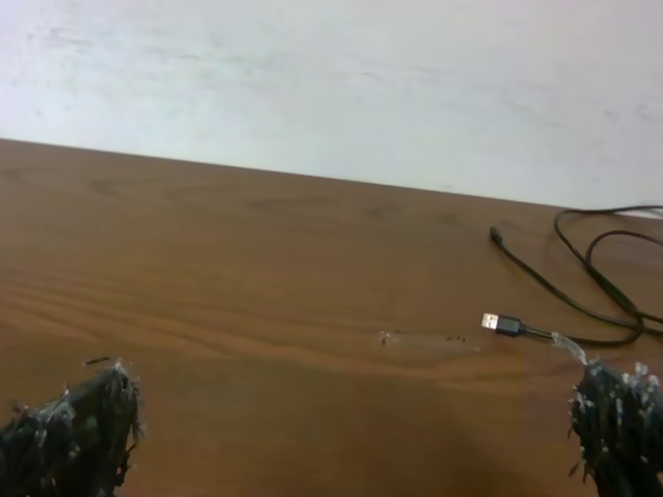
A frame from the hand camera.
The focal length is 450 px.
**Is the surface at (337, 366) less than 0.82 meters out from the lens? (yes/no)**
Yes

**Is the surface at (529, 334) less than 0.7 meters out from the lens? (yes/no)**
Yes

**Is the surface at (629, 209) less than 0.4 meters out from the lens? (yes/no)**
No

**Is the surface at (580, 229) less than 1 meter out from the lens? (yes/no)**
Yes

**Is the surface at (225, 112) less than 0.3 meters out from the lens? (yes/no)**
No

